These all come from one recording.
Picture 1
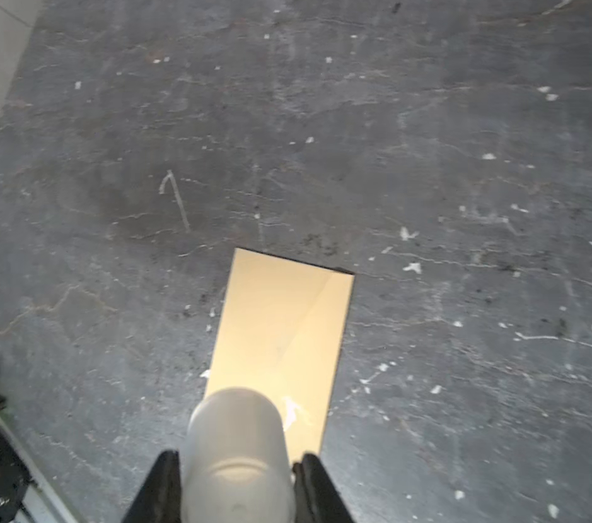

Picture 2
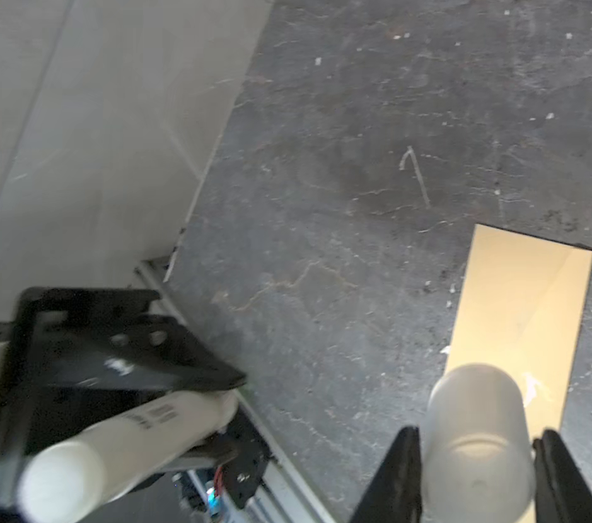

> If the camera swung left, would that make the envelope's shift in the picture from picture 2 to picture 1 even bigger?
No.
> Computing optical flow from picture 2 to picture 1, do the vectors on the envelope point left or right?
Left.
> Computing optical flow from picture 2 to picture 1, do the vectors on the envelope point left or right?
Left.
